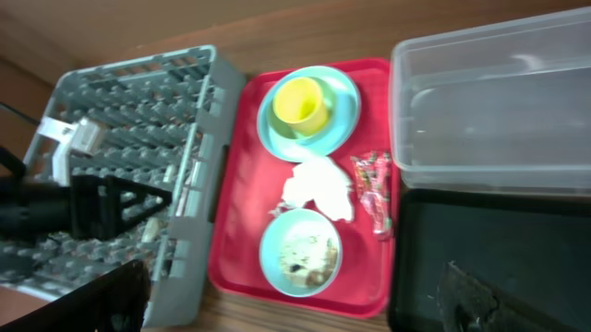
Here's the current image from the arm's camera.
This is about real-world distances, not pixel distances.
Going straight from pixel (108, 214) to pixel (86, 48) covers 33 in.
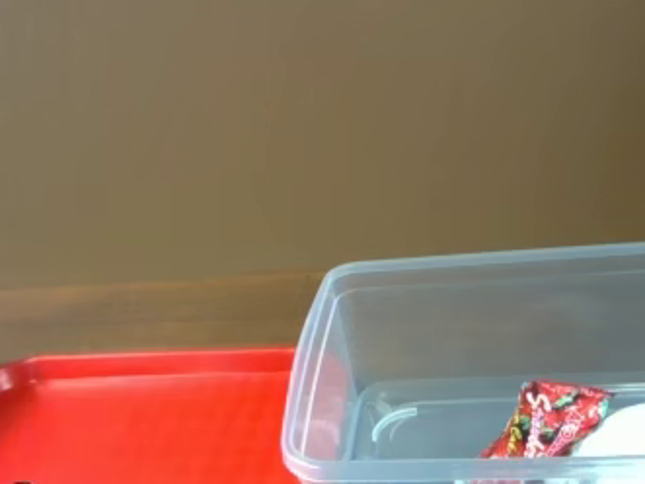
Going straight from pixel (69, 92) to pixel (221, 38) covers 6 in.
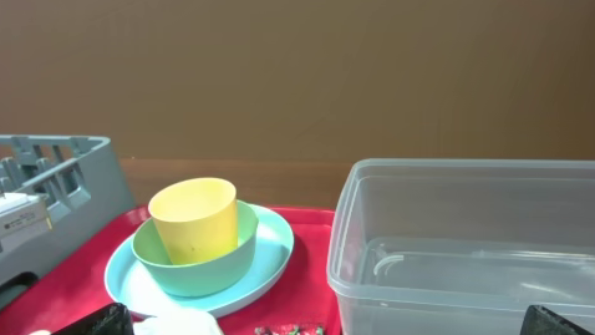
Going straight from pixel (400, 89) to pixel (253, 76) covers 9 in.
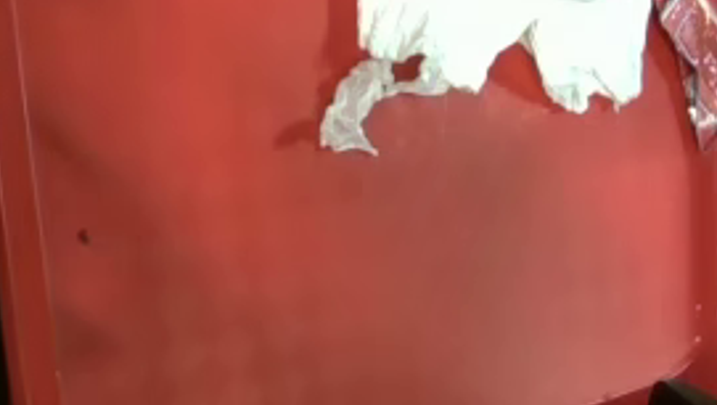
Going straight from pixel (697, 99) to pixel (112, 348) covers 10 in.
